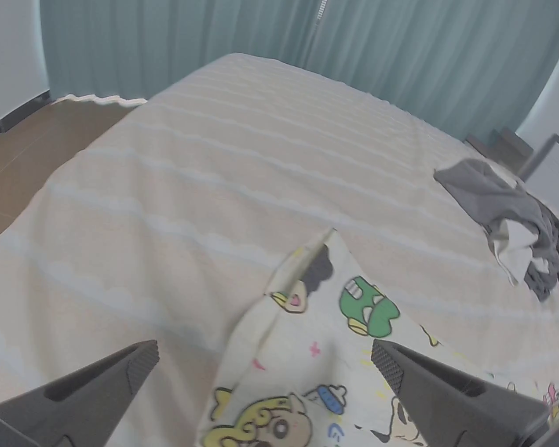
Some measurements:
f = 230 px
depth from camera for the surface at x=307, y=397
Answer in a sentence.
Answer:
The estimated depth of the surface at x=307, y=397 from the camera is 9.8 centimeters.
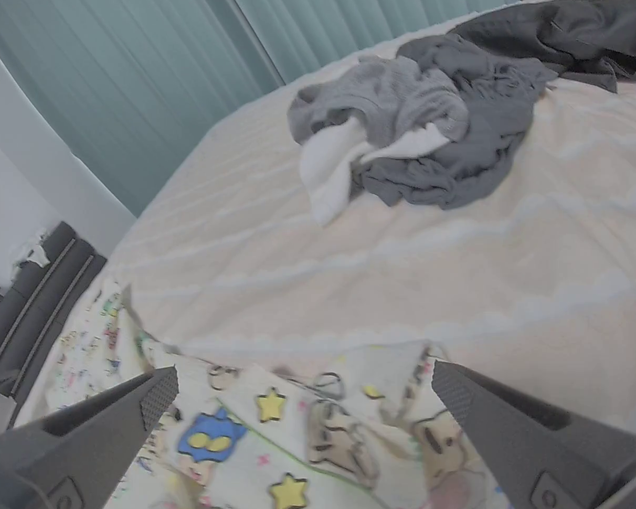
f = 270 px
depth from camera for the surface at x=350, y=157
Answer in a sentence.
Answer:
The estimated depth of the surface at x=350, y=157 from the camera is 27.9 centimeters.
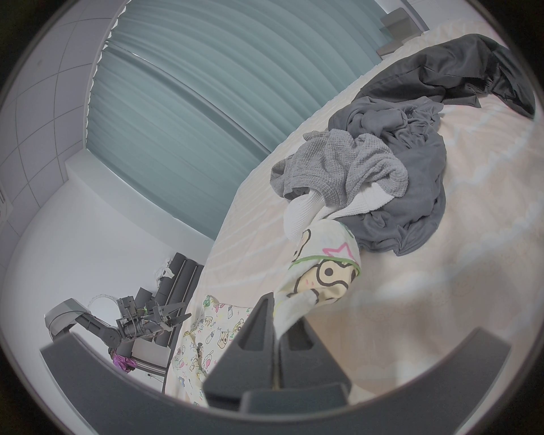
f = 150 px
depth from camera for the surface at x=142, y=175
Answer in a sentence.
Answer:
The estimated depth of the surface at x=142, y=175 from the camera is 150.0 centimeters.
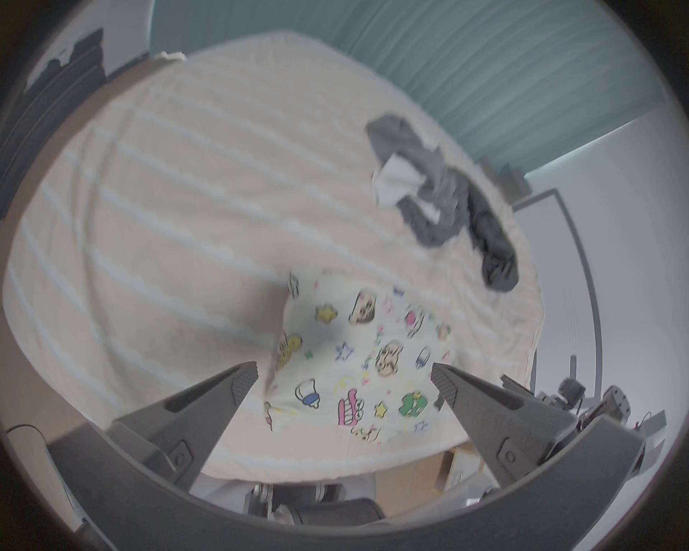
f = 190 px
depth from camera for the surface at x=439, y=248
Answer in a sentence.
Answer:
The estimated depth of the surface at x=439, y=248 from the camera is 41.7 centimeters.
